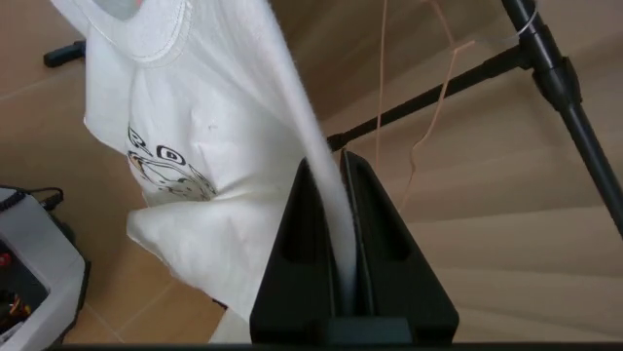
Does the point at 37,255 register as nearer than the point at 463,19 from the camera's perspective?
No

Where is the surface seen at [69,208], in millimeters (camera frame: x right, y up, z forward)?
(-769, -100, 995)

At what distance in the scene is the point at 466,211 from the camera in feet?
2.52

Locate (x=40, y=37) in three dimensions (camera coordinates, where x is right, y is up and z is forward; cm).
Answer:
(-90.8, 47.2, 104.5)

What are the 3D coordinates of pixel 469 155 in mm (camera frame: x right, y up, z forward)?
(344, 46, 667)

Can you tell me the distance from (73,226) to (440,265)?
1169mm

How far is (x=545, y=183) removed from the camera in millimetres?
591

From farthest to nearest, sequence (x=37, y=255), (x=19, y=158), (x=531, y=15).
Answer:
(x=19, y=158)
(x=37, y=255)
(x=531, y=15)

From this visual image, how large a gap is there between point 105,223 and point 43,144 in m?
0.32

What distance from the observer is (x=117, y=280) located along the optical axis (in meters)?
1.02

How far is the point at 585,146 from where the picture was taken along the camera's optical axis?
0.34 metres

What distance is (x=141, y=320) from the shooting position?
1.03 meters

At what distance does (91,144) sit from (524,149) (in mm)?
1240

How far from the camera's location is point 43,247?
751 mm

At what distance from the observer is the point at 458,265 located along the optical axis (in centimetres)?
91.5

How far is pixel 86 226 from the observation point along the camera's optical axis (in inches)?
39.64

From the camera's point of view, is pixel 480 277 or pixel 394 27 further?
pixel 480 277

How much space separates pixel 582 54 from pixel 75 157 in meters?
1.31

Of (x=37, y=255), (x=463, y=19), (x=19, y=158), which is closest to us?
(x=463, y=19)

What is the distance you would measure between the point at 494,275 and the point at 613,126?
50.7cm

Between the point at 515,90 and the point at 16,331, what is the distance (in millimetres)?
1163

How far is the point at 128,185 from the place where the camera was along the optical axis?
109.2 cm
